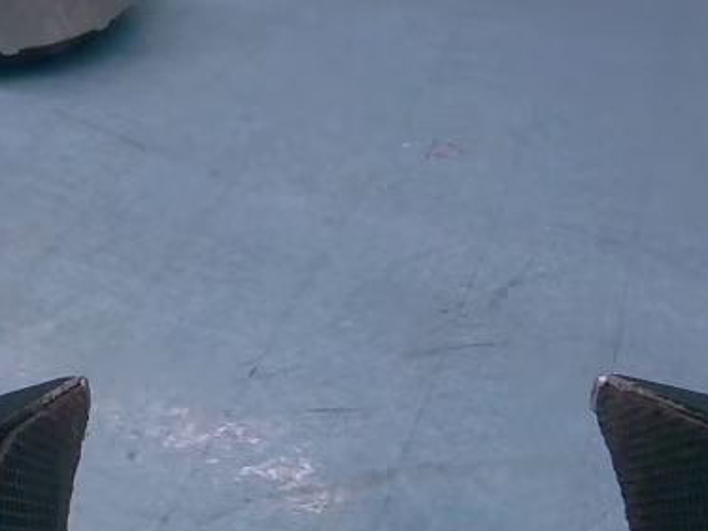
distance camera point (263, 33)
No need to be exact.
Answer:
0.36 metres
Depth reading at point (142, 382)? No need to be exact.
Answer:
0.19 metres
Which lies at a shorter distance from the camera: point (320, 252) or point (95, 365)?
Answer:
point (95, 365)
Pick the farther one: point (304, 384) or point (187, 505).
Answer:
point (304, 384)
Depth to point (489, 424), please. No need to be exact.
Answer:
0.19 metres
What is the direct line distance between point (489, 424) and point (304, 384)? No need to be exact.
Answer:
0.05 metres
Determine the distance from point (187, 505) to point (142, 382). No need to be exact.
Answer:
0.04 metres
